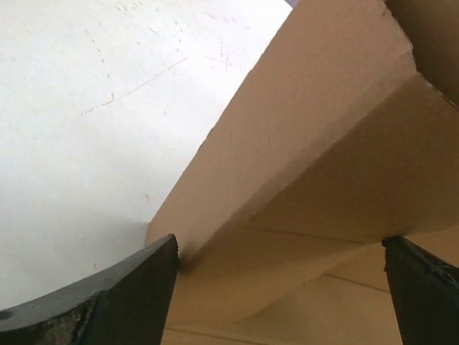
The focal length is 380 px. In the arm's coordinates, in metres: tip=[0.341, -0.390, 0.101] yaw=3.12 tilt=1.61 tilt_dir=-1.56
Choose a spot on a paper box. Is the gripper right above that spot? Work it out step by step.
Paper box: at (359, 156)
Spot straight below the gripper: (249, 271)
Gap right in the image: about -0.015 m (as if seen from straight overhead; perspective puts the point's pixel right of the landing spot)
Gap up in the image: about -0.016 m (as if seen from straight overhead; perspective puts the point's pixel above the landing spot)
Image right, in the arm's axes = (cos(yaw), sin(yaw)) = (cos(3.12), sin(3.12)) = (-1.000, 0.022)
Image up, in the arm's axes = (-sin(yaw), cos(yaw)) = (-0.022, -1.000)
Move = gap right * image right + gap up * image up = -0.015 * (-1.000, 0.022) + (-0.016) * (-0.022, -1.000) = (0.015, 0.016) m
Target = tip + move = (0.341, -0.390) + (0.015, 0.016) = (0.356, -0.374) m
Length of the move = sqrt(0.015^2 + 0.016^2) = 0.022 m
Lined up (within 0.02 m)? 0.022 >= 0.02, so no
